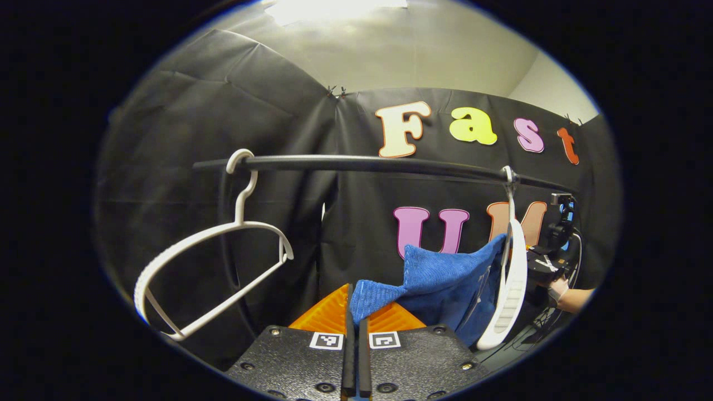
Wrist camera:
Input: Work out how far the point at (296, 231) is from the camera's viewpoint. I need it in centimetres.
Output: I'd estimate 65 centimetres.
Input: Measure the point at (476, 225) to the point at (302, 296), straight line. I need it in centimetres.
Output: It's about 80 centimetres.
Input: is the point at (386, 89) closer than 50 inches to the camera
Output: yes
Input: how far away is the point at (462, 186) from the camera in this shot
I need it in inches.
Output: Roughly 24 inches.
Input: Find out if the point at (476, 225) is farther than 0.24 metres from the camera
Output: yes
